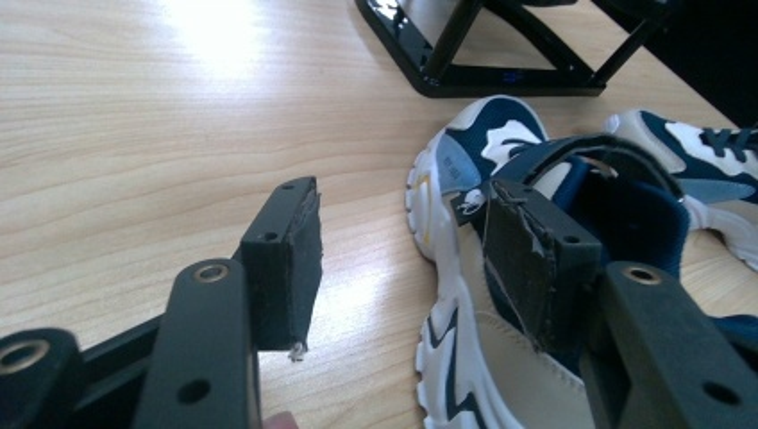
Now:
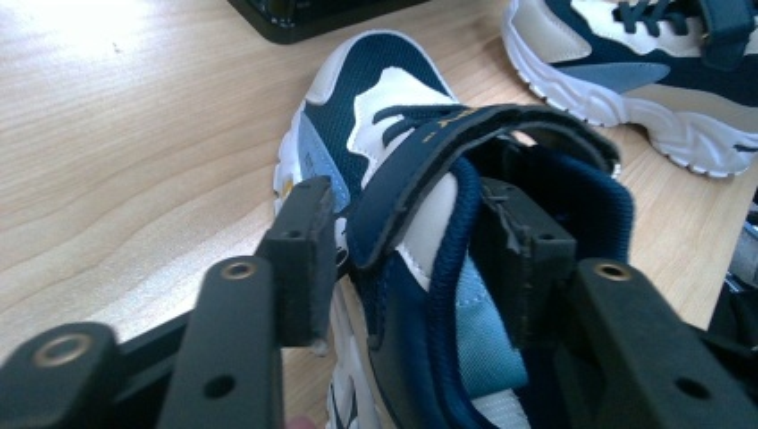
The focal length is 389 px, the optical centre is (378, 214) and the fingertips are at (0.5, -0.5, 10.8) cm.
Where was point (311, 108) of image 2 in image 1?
[453, 132]
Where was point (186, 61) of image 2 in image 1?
[362, 90]
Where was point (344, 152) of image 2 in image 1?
[479, 157]
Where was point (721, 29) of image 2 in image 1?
out of view
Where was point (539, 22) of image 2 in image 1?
[639, 138]
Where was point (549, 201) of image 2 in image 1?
[621, 214]
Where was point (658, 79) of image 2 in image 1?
[744, 197]
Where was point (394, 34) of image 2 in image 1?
[518, 102]
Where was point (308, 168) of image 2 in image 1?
[446, 166]
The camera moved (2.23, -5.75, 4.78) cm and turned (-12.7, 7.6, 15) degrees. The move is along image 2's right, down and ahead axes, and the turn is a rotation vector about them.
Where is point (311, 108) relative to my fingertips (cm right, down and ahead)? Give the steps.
Same point in image 1: (453, 132)
Lens distortion: small
With the camera's turn undone = (453, 132) rotated by (12.7, -7.6, -15) degrees = (368, 27)
Disparity in y = 27 - 108 = -81 px
Pixels from centre = 27 - 214 = -187 px
Depth = (focal length · move down - pixels from centre · move ahead) / disparity = (389 · (-5.75) - (-187) · 4.78) / (-81) = (-2236.75 - (-893.86)) / (-81) = -1342.89 / (-81) = 16.6 cm
Right of the camera = (x - centre x) · depth / focal length = (311 - 378) · 16.6 / 389 = -2.9 cm
Down from the camera = (y - centre y) · depth / focal length = (108 - 214) · 16.6 / 389 = -4.5 cm
Offset = (right, down, depth) - fingertips = (-2.9, -4.5, 16.6) - (0.5, -0.5, 10.8) = (-3.4, -4.0, 5.8) cm
Is that point where the fingertips would close? no
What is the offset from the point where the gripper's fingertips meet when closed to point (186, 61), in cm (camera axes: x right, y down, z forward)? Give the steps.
Same point in image 1: (362, 90)
Lens distortion: small
With the camera's turn undone = (362, 90) rotated by (12.7, -7.6, -15) degrees = (258, 0)
Disparity in x = 258 - 186 = 72 px
Pixels from centre = 258 - 378 = -120 px
Depth = (focal length · move right - pixels from centre · move ahead) / disparity = (389 · 2.23 - (-120) · 4.78) / 72 = (867.47 - (-573.6)) / 72 = 1441.07 / 72 = 20.0 cm
Right of the camera = (x - centre x) · depth / focal length = (186 - 378) · 20.0 / 389 = -9.9 cm
Down from the camera = (y - centre y) · depth / focal length = (61 - 214) · 20.0 / 389 = -7.9 cm
Offset = (right, down, depth) - fingertips = (-9.9, -7.9, 20.0) - (0.5, -0.5, 10.8) = (-10.4, -7.4, 9.2) cm
Is that point where the fingertips would close? no
